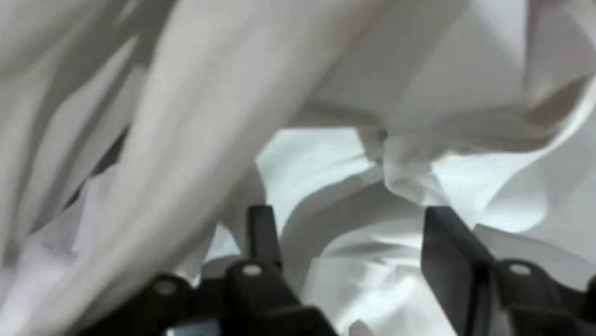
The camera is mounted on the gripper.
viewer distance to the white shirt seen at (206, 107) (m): 0.118
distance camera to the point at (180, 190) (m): 0.114
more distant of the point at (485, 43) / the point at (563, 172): point at (563, 172)
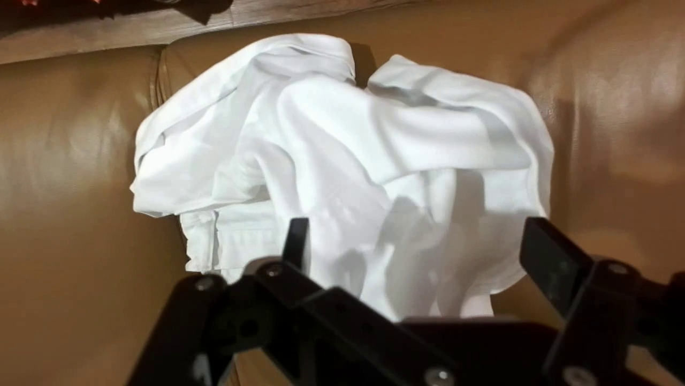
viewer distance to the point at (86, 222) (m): 0.446
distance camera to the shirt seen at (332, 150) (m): 0.206
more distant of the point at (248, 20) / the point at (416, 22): point at (248, 20)
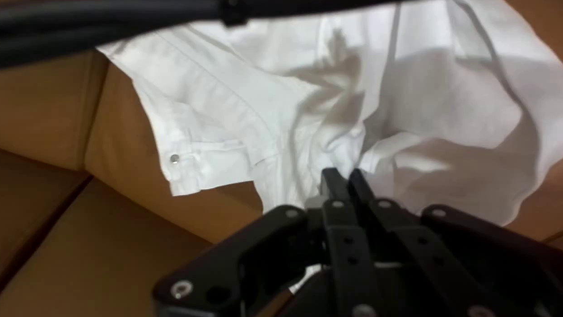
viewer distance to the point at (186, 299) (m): 0.082
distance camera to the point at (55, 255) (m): 0.442
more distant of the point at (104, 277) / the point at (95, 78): point at (104, 277)
